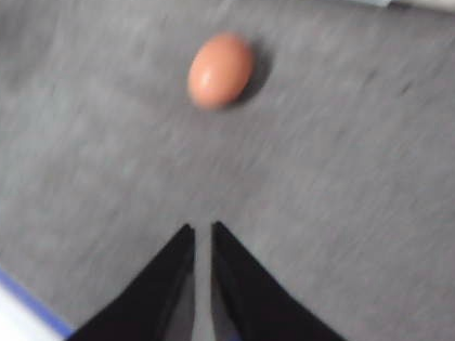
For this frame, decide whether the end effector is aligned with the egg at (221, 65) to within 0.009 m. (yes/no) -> No.
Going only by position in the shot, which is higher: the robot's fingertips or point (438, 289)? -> In the shot, the robot's fingertips appear higher than point (438, 289).
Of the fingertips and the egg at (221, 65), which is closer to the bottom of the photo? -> The fingertips are closer to the bottom edge than the egg at (221, 65).
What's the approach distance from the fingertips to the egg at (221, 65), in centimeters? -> Still 23.6 cm.
